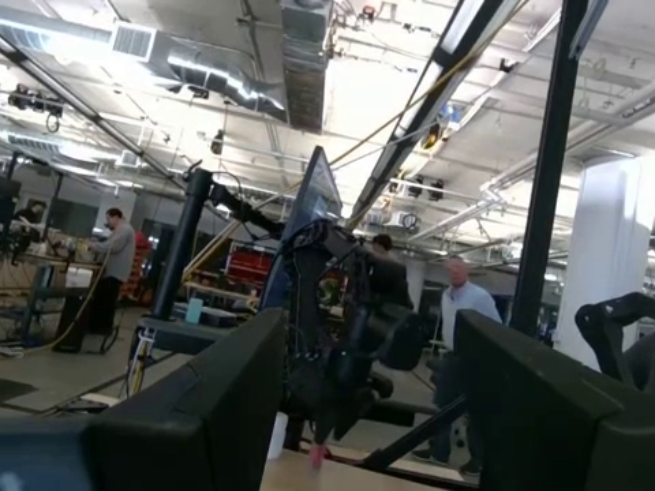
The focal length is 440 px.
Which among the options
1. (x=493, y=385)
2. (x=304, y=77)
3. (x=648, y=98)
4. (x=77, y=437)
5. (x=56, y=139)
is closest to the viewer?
(x=77, y=437)

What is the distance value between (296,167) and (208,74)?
5.969 feet

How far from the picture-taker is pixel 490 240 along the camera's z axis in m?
4.667

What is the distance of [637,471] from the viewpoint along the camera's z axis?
4.9 cm

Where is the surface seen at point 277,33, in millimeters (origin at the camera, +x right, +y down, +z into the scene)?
(-314, -1333, 2780)

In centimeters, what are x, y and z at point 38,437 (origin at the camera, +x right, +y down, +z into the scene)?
(-2.3, 1.5, 3.5)

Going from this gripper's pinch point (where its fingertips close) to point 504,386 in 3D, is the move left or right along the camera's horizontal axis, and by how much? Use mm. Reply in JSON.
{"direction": "right", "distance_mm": 21}

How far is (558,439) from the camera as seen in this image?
0.063 meters

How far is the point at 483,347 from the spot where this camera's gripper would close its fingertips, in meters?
0.030

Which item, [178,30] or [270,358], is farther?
[178,30]

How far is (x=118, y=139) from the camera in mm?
4584

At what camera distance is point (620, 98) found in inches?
99.53

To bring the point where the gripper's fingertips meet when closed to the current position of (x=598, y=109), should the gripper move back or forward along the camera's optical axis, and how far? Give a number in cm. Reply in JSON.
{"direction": "forward", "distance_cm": 236.5}

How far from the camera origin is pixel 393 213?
464.9 cm

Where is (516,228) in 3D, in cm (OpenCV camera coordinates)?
(200.0, -17.9, 465.2)

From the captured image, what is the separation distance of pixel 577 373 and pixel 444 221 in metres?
4.748

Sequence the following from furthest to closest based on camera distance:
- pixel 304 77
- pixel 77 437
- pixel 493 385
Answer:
1. pixel 304 77
2. pixel 493 385
3. pixel 77 437

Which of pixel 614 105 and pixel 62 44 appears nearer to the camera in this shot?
pixel 614 105

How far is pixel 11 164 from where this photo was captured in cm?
453.3

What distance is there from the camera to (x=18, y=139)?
14.821 ft

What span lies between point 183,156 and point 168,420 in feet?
16.263

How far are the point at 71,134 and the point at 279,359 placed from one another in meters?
5.322

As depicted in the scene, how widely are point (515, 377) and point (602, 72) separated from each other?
9.815 feet

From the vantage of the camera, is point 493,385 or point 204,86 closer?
point 493,385

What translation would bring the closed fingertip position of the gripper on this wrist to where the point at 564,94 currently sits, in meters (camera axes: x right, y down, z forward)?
(0.366, -0.260, 0.589)

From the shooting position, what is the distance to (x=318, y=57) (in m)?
2.575

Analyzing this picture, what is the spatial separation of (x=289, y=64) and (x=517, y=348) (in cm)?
286.6
